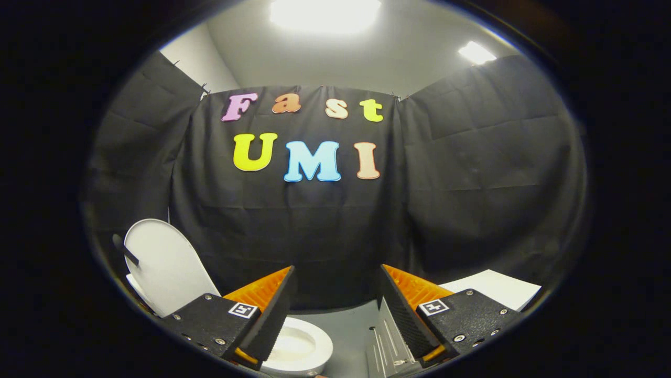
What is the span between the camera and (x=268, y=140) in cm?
110.3

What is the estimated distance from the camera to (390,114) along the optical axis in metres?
1.344

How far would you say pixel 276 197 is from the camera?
3.367ft

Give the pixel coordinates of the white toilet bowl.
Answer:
(301, 349)

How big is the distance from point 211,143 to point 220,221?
2.264 ft

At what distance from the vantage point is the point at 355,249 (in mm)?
1090

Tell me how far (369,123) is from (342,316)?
1.742 m

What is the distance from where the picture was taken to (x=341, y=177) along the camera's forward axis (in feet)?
3.728

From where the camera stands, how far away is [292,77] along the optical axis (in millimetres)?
1916

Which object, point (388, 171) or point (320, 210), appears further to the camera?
point (388, 171)

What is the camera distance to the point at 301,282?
983 millimetres

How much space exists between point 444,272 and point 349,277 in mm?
630

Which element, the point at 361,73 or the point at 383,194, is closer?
the point at 383,194

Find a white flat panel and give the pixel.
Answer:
[498, 289]

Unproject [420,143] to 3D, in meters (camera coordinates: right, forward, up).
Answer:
(0.561, 1.058, 0.423)

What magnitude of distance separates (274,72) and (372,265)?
3.108 metres

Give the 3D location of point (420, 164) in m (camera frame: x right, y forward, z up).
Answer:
(0.530, 1.025, 0.235)

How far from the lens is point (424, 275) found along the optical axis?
0.896 metres

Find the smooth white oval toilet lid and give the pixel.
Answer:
(162, 265)

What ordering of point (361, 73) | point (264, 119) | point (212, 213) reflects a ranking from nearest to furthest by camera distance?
point (212, 213), point (264, 119), point (361, 73)
